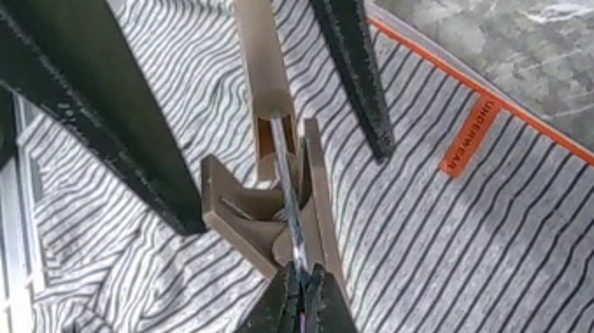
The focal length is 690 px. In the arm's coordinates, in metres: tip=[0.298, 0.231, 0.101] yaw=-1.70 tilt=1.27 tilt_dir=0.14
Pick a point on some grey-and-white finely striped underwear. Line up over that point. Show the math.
Grey-and-white finely striped underwear: pixel (495, 276)
Where the gripper would land: (502, 326)
Gap right in the picture ≈ -0.001 m
Gap up in the picture ≈ 0.016 m
Picture right, in the arm's axes = (cos(yaw), sin(yaw)) = (cos(-1.70), sin(-1.70)) = (-0.129, -0.992)
Picture up, in the arm's axes = (-sin(yaw), cos(yaw)) = (0.992, -0.129)
Move = gap right × picture right + gap up × picture up = -0.001 × (-0.129, -0.992) + 0.016 × (0.992, -0.129) = (0.016, -0.001) m
Target = tip + move = (0.298, 0.231) + (0.016, -0.001) = (0.314, 0.230) m
Distance to move = √(0.016² + (-0.001)²) = 0.016 m
Lined up to begin with (within 0.02 m)? 0.016 < 0.02, so yes
